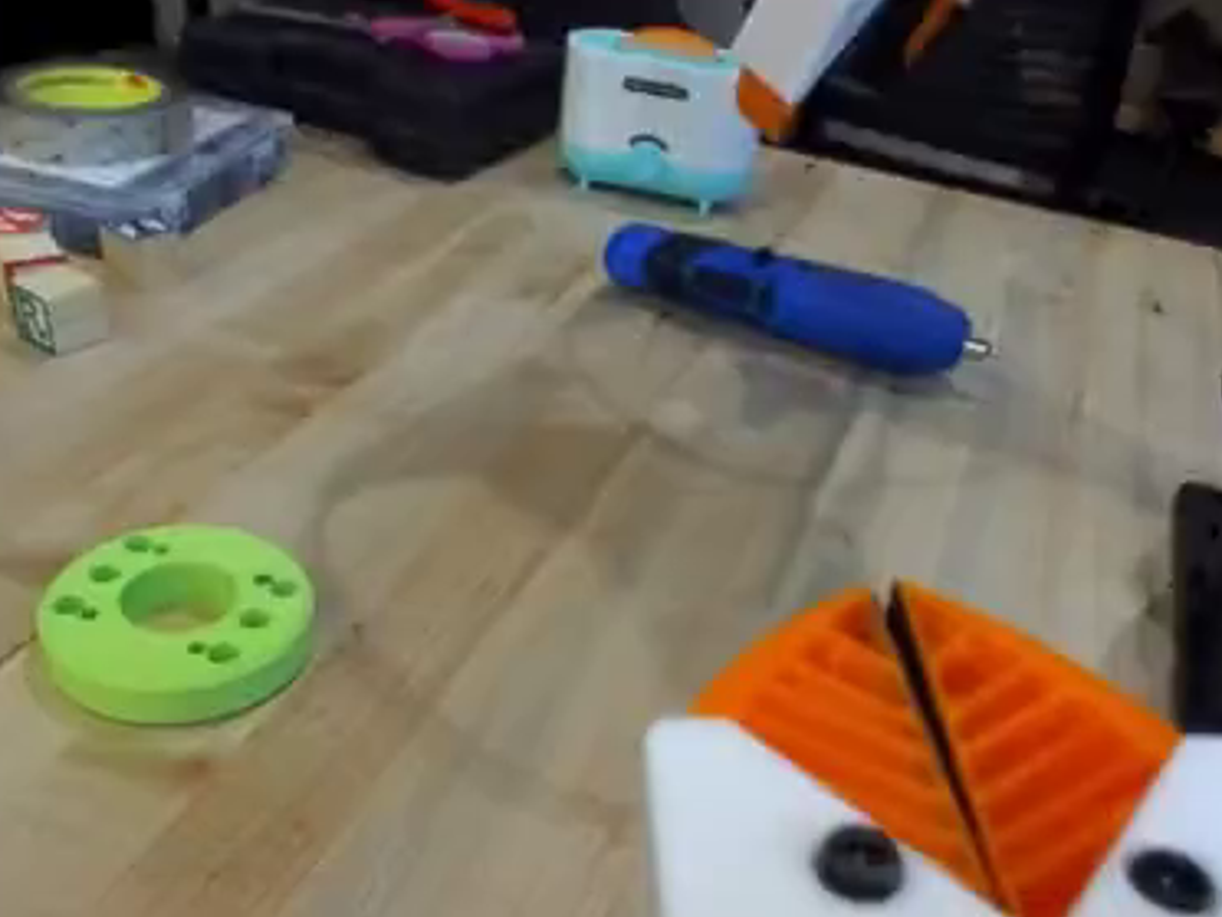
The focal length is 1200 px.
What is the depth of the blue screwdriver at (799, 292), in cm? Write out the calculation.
Real span: about 4.2 cm
Edges: (785, 336), (810, 261)
Apparent span = sqrt((810 - 785)^2 + (336 - 261)^2) = 79 px
Depth = focal length * real span / apparent span = 1200 * 4.2 / 79 = 63.8 cm
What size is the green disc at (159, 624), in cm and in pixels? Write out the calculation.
Real span: about 8.6 cm
Edges: (37, 624), (310, 624)
Apparent span = 310 - 37 = 273 px
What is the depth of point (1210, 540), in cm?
51.6
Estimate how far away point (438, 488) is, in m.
0.51
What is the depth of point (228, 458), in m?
0.51
